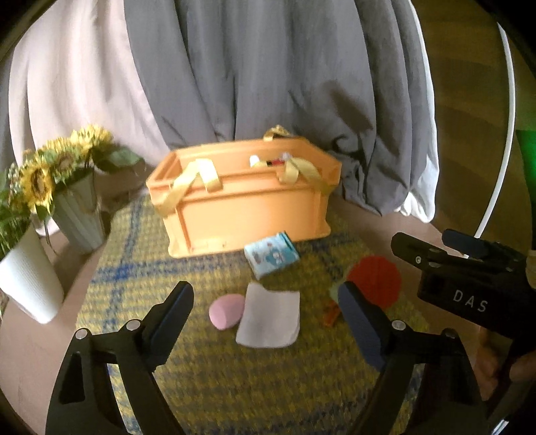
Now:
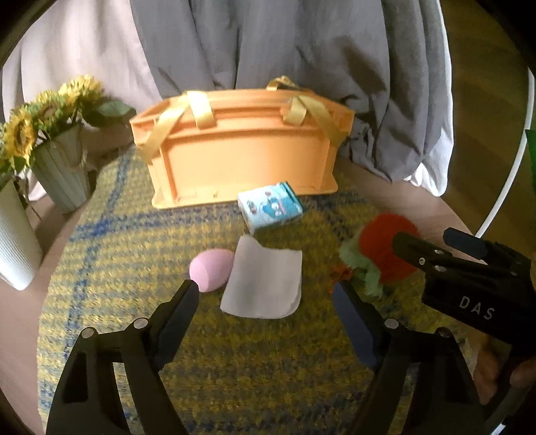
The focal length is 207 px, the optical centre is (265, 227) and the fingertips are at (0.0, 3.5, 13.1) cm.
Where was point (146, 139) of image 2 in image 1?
[163, 200]
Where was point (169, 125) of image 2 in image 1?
[182, 189]
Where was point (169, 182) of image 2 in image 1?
[183, 234]
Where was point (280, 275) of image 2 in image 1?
[282, 312]
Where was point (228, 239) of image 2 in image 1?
[238, 284]
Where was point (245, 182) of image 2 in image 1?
[249, 233]
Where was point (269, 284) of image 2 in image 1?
[273, 319]
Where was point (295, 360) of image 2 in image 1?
[297, 378]
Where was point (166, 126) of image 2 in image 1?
[180, 191]
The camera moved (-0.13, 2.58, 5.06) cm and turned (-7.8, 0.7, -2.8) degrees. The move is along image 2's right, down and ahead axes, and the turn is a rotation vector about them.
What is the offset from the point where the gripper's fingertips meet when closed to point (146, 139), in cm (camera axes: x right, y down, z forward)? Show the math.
In image 1: (163, 200)
Lens distortion: too large to triangulate
Depth by eye ≈ 19.7 cm
Right of the camera ≈ -13.9 cm
Down from the camera ≈ -10.3 cm
Offset = (right, down, depth) - fingertips = (-13.9, -10.3, 19.7) - (0.0, 3.5, 13.1) = (-13.9, -13.8, 6.6) cm
Is that point where the fingertips would close? no
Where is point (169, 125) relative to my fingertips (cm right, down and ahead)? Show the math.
In image 1: (182, 189)
Lens distortion: too large to triangulate
Depth by eye ≈ 19.1 cm
Right of the camera ≈ -10.7 cm
Down from the camera ≈ -11.4 cm
Offset = (right, down, depth) - fingertips = (-10.7, -11.4, 19.1) - (0.0, 3.5, 13.1) = (-10.7, -14.9, 6.0) cm
Is that point where the fingertips would close? no
